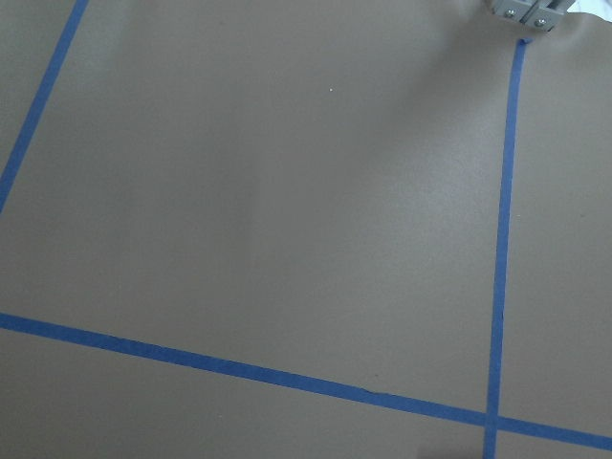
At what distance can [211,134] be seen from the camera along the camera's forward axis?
368mm

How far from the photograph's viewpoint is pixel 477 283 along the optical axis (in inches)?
14.42

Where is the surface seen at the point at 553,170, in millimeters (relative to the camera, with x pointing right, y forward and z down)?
(224, 401, -55)

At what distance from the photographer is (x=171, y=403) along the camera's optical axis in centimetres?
31.6

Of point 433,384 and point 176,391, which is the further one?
point 433,384

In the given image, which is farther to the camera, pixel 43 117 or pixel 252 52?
pixel 252 52

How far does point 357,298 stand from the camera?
1.149 ft

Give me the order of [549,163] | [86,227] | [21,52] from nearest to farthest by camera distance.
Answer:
1. [86,227]
2. [21,52]
3. [549,163]

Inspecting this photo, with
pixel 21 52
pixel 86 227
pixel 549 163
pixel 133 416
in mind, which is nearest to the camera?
pixel 133 416

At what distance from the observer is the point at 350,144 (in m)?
0.381

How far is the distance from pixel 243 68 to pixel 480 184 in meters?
0.230

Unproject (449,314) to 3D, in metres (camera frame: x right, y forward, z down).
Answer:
(0.116, 0.357, 0.067)

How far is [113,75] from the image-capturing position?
36.9 cm

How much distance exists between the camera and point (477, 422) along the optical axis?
1.114 feet

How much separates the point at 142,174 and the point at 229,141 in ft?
0.244

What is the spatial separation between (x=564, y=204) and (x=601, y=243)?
0.046 metres

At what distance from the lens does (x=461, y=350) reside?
35.1 cm

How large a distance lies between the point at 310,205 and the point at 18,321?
0.756 ft

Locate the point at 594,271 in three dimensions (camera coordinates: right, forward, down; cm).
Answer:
(25.0, 38.3, 3.4)

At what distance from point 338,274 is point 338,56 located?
0.198 m

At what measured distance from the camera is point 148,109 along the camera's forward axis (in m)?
0.366

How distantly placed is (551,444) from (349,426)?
6.33 inches

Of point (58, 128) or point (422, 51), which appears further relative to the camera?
point (422, 51)
